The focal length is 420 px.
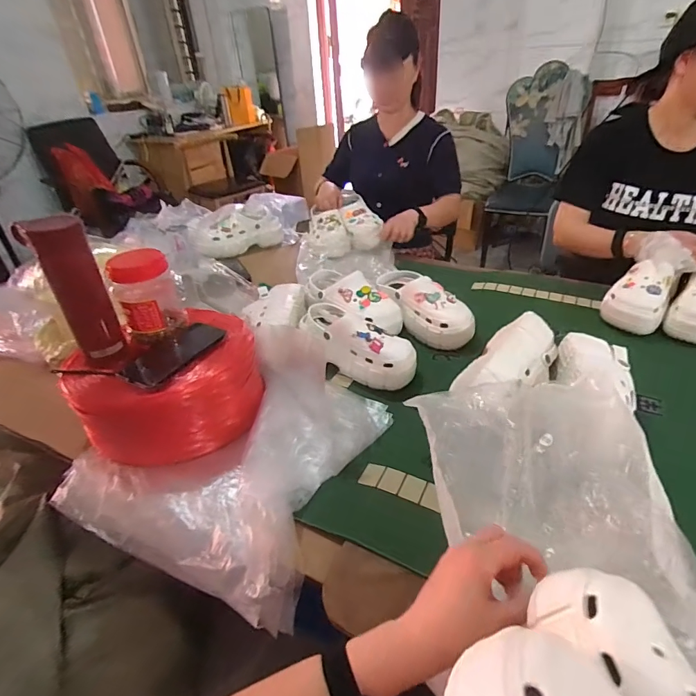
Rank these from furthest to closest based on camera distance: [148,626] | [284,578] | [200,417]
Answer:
[148,626] > [200,417] > [284,578]

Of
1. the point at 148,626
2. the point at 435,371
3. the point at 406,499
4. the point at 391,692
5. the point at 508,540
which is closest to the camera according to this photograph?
the point at 391,692

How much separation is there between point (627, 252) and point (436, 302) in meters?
0.54

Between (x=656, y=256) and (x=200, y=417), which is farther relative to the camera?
(x=656, y=256)

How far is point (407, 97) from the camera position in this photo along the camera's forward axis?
1.43m

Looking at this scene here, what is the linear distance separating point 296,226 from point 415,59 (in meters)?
0.68

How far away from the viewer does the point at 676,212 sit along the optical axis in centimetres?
109.7

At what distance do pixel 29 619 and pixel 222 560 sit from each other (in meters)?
0.66

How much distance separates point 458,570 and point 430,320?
57.0 centimetres

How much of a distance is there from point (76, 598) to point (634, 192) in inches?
65.53

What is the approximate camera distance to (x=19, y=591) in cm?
84.9

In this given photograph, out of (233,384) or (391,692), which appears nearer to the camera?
(391,692)

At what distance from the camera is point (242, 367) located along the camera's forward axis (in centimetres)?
66.5

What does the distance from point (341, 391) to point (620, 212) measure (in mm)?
982

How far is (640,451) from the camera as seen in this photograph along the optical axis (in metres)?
0.47

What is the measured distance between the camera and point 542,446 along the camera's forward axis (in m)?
0.50

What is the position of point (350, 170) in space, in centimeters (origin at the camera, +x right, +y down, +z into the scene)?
(0.8, -67.6, 159.0)

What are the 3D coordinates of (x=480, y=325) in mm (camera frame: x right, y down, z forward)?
(291, -50, 916)

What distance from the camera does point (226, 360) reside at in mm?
661

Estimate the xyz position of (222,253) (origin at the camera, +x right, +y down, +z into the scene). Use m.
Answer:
(-0.390, -0.295, 1.309)

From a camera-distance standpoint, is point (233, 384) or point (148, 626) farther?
point (148, 626)

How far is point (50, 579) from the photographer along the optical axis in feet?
2.90

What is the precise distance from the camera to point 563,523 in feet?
1.40
